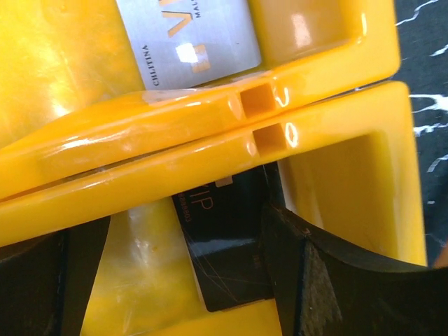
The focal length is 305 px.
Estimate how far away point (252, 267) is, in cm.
15.2
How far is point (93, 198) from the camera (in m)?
0.07
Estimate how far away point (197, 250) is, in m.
0.15
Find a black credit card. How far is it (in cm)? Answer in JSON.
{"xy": [219, 262], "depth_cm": 15.1}
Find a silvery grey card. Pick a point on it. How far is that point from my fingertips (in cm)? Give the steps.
Where the fingertips would meet: at (182, 206), depth ≈ 14.9 cm
Silvery grey card: at (192, 34), depth ≈ 13.3 cm
Forward = object depth - fingertip depth = 13.3 - 14.9 = -1.6 cm
Right of the fingertips ≈ 0.5 cm
Down from the fingertips ≈ -7.8 cm
Distance = √(forward² + right² + down²) = √((-1.6)² + 0.5² + (-7.8)²) = 8.0 cm
